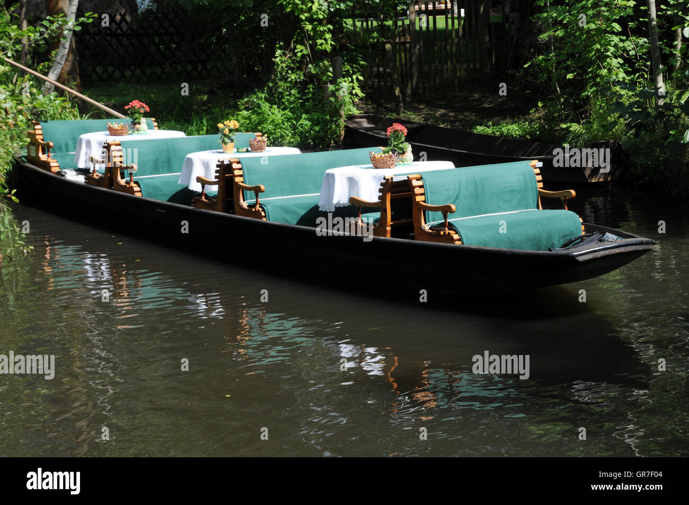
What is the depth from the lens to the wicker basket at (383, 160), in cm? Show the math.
Edges: (370, 160), (396, 161)
Physical size across the line of sight ≈ 24.8 cm
Apparent size = √((396 - 370)² + (161 - 160)²) = 26 px
Focal length ≈ 810 px
Depth = focal length × physical size / apparent size = 810 × 24.8 / 26 = 772.6 cm
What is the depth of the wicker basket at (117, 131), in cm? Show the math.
Edges: (107, 130), (128, 131)
Physical size across the line of sight ≈ 29.1 cm
Apparent size = √((128 - 107)² + (131 - 130)²) = 21 px
Depth = focal length × physical size / apparent size = 810 × 29.1 / 21 = 1122.4 cm
